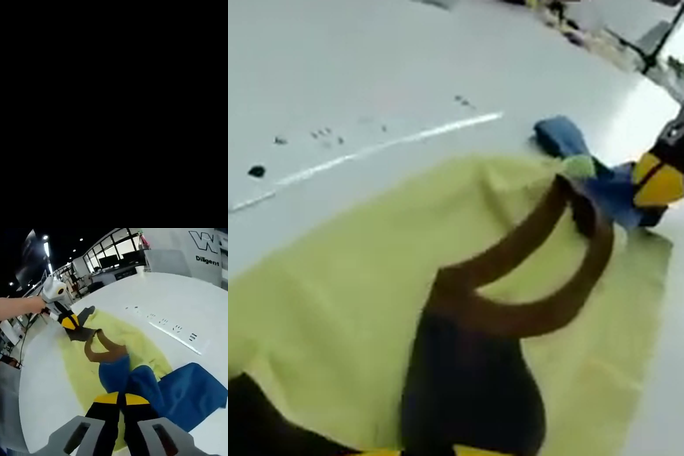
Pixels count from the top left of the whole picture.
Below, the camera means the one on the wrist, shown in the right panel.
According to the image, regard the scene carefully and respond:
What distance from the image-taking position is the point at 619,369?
20.1 cm

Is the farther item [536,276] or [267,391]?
[536,276]

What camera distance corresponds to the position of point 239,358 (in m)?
0.117

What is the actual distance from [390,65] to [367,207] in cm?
22.8

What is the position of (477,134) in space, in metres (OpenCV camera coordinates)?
(0.020, -0.083, 0.324)

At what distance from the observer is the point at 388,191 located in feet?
0.735

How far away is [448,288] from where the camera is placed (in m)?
0.184

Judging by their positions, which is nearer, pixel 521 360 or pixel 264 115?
pixel 521 360

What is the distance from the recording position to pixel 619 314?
234 millimetres

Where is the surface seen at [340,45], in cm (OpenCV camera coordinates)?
(-12.1, -20.9, 36.7)

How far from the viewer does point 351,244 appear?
0.601 ft

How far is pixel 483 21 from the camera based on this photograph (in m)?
0.739

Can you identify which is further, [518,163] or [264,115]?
[518,163]

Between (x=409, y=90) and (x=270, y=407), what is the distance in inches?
11.78

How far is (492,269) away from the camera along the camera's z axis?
0.205 meters

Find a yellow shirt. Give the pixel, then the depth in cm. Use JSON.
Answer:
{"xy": [363, 302], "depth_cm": 16.4}

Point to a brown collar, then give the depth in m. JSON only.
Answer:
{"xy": [528, 292], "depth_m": 0.204}

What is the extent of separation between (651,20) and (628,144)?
4.980 meters

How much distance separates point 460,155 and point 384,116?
68mm
